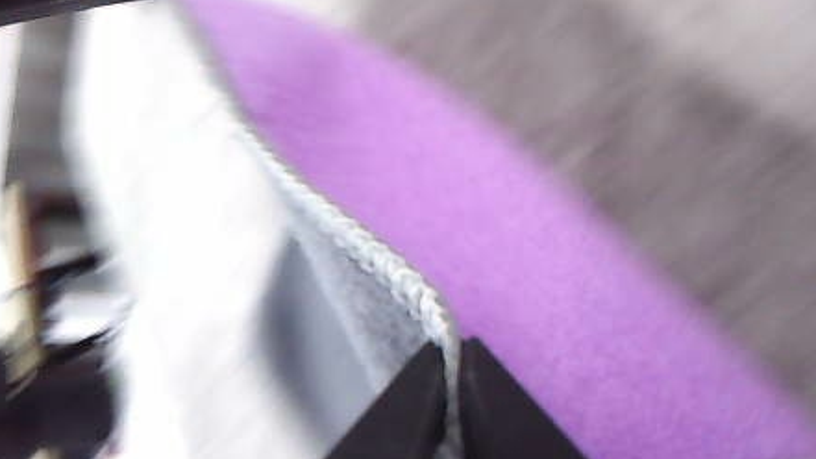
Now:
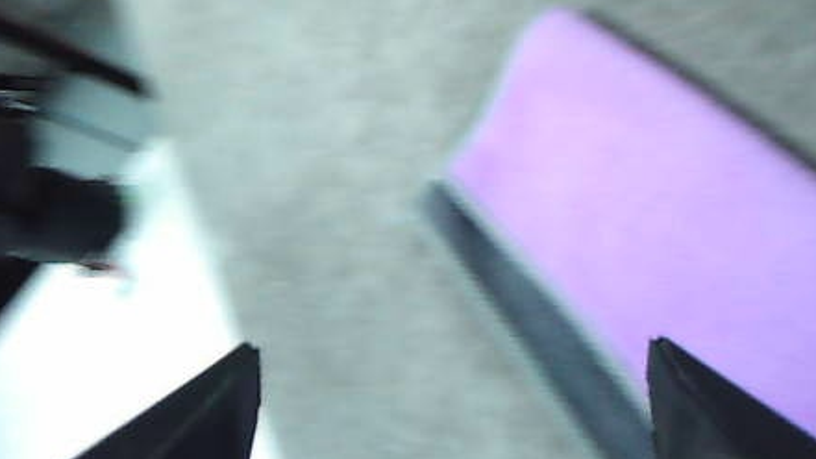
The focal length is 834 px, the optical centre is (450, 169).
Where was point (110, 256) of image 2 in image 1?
[114, 441]
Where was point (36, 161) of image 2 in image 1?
[2, 380]
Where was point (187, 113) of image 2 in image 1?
[133, 278]
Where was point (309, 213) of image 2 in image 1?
[212, 367]
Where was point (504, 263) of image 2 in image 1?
[327, 401]
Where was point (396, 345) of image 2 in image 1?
out of view
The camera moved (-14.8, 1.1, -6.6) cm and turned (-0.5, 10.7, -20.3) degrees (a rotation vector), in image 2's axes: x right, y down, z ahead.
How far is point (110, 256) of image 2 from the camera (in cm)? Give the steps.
Same point in image 1: (114, 441)
Lens distortion: small
Without the rotation = (114, 441) rotated by (0.5, -10.7, 20.3) degrees = (-165, 286)
Shift in x = -165 - 110 = -275 px
Pixels from centre = -165 - 450 = -615 px
Depth = (focal length · move right - pixels from centre · move ahead) / shift = (834 · (-14.8) - (-615) · (-6.6)) / (-275) = (-12343.2 - 4059) / (-275) = -16402.2 / (-275) = 59.6 cm
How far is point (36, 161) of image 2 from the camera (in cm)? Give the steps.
Same point in image 1: (2, 380)
Lens distortion: small
Without the rotation = (2, 380) rotated by (0.5, -10.7, 20.3) degrees = (-274, 180)
Shift in x = -274 - 36 = -310 px
Pixels from centre = -274 - 450 = -724 px
Depth = (focal length · move right - pixels from centre · move ahead) / shift = (834 · (-14.8) - (-724) · (-6.6)) / (-310) = (-12343.2 - 4778.4) / (-310) = -17121.6 / (-310) = 55.2 cm
